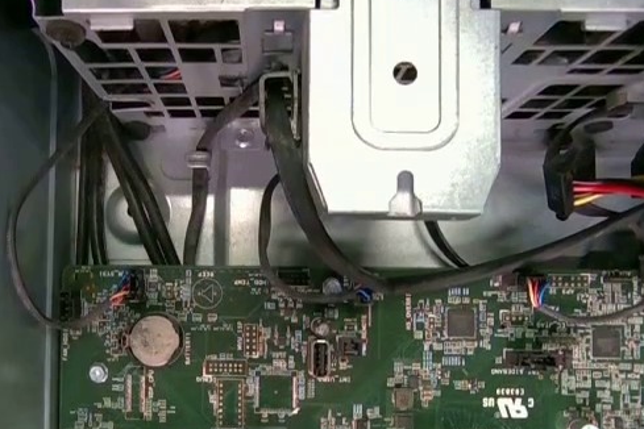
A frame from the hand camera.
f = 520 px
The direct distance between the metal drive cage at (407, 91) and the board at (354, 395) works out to 12 cm.
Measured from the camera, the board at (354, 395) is 21 cm away.
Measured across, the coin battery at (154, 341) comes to 2 cm.
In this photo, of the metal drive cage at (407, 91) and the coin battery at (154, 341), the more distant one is the coin battery.
